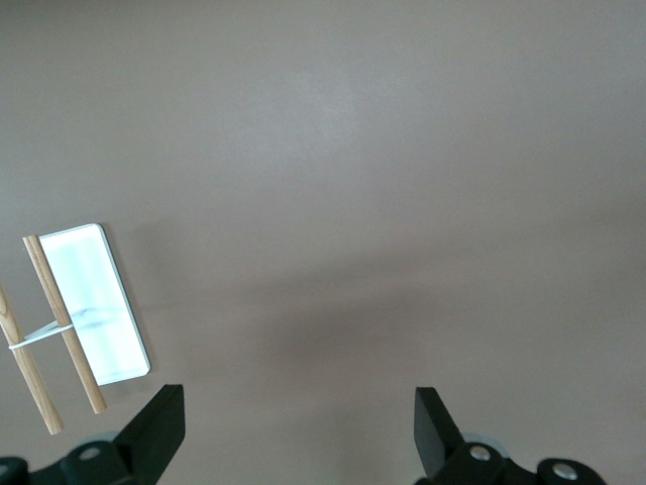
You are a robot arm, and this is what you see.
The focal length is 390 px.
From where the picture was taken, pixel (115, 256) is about 57 centimetres away.
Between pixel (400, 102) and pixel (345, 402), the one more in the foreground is pixel (400, 102).
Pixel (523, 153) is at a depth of 53 centimetres.
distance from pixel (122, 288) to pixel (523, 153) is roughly 60 centimetres
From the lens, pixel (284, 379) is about 60 centimetres away.
